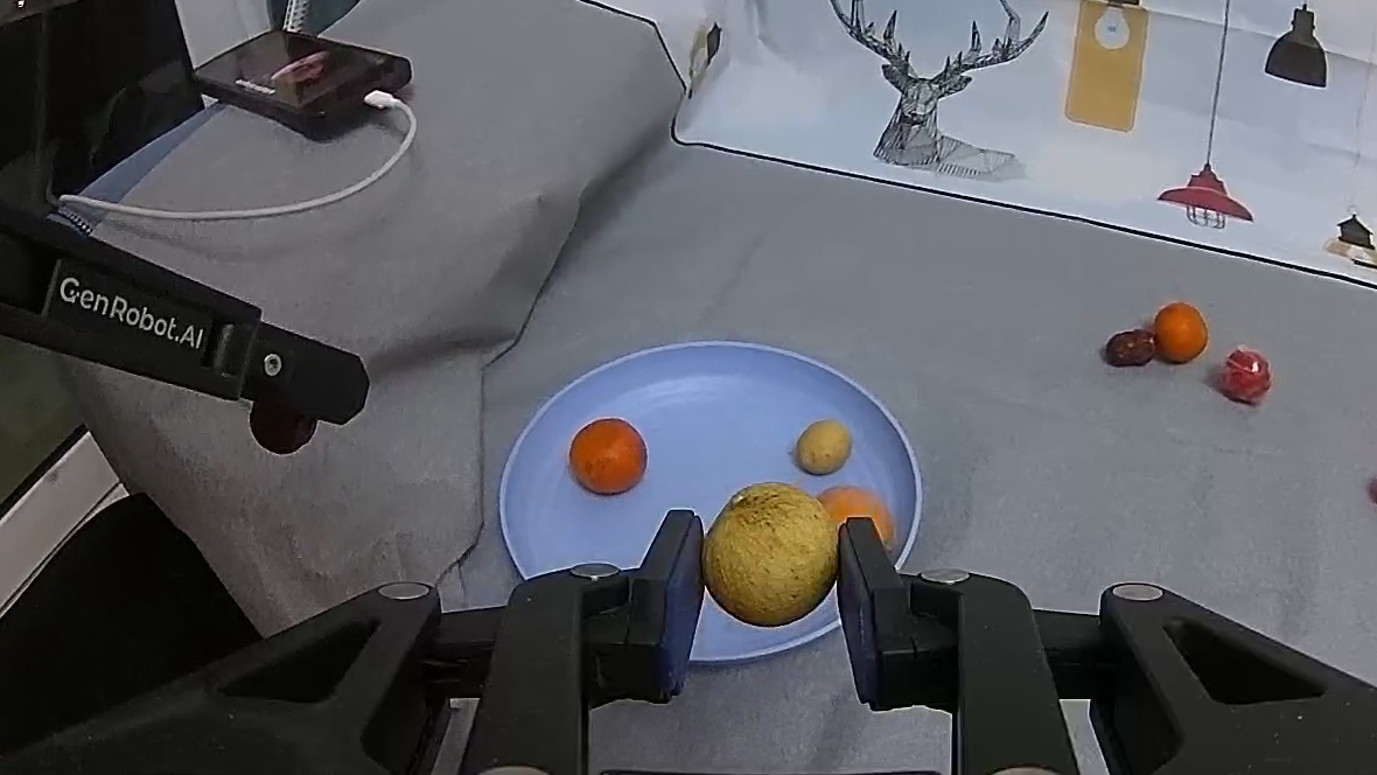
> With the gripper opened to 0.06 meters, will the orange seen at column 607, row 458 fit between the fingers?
yep
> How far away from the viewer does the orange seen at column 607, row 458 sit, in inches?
I'd say 16.3 inches.
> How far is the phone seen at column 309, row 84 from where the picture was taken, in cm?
That's 43.8 centimeters.
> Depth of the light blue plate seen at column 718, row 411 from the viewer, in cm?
Its depth is about 46.9 centimeters.
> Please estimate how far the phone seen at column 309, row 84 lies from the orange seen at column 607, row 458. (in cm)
It comes to 27.7 centimeters.
